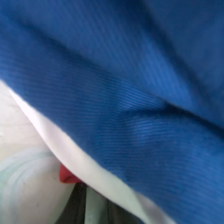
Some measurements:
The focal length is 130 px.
### Depth of the spot at pixel (30, 159) from the viewer?
0.072 m

### The red glimpse at (65, 175) is less than 0.2 m from camera, true? Return a boolean.
true

### The spot at pixel (0, 154) is how far from the camera?
0.062 m

### Which has the larger depth value, the spot at pixel (59, 202) or the spot at pixel (67, 211)?
the spot at pixel (59, 202)

### Give the 3D distance separating the spot at pixel (30, 159) and the red glimpse at (65, 175).
0.024 m

### need distance the spot at pixel (67, 211) to the spot at pixel (105, 186)
0.022 m

### The spot at pixel (105, 186) vs the spot at pixel (63, 189): is the first one farther from the camera? Return a boolean.
false

